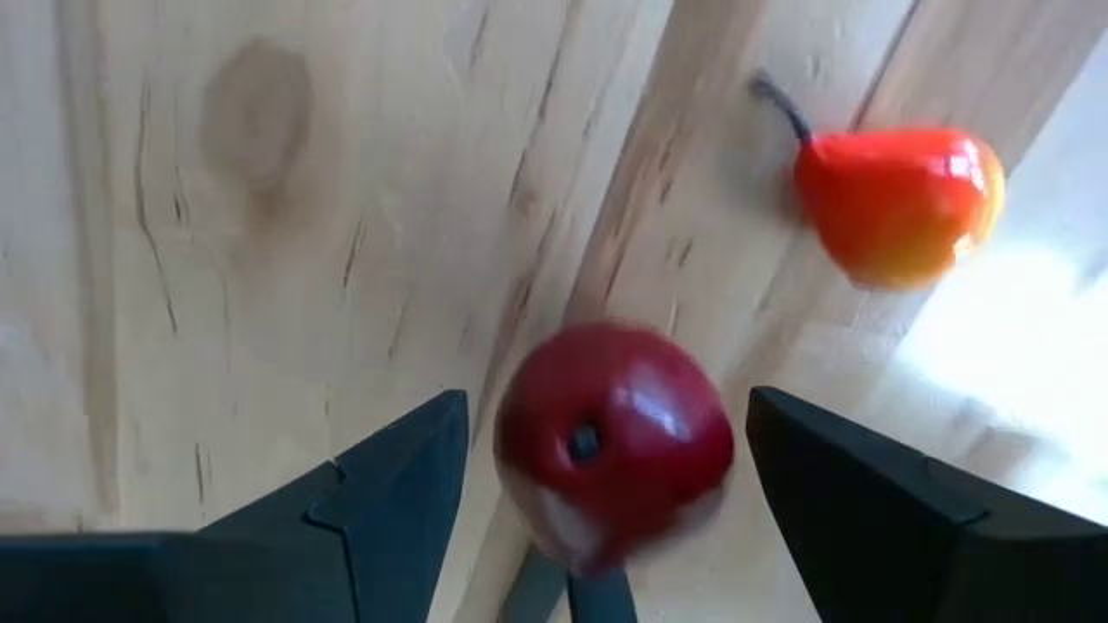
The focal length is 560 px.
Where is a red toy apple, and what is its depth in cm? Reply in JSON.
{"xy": [610, 440], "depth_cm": 9.3}
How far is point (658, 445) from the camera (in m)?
0.09
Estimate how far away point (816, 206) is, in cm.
10.9
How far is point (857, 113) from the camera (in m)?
0.11
